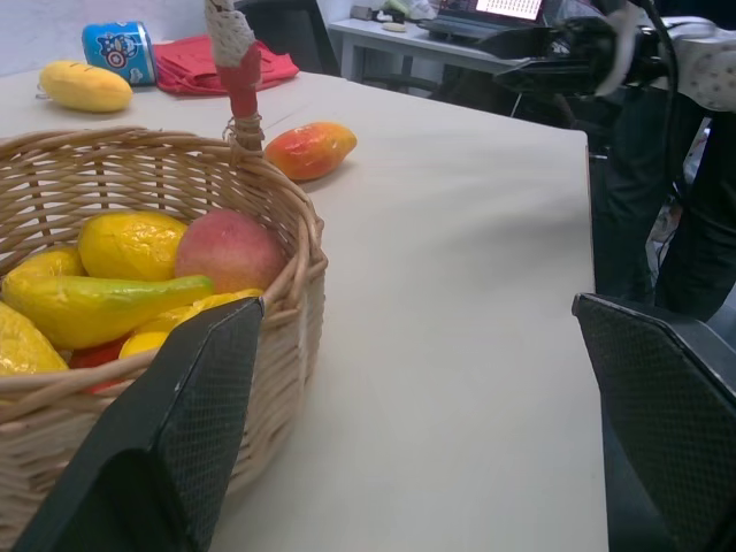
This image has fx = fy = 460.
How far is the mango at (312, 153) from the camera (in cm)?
45.1
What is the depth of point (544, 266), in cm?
38.9
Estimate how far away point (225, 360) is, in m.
0.08
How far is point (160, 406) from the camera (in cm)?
5.9
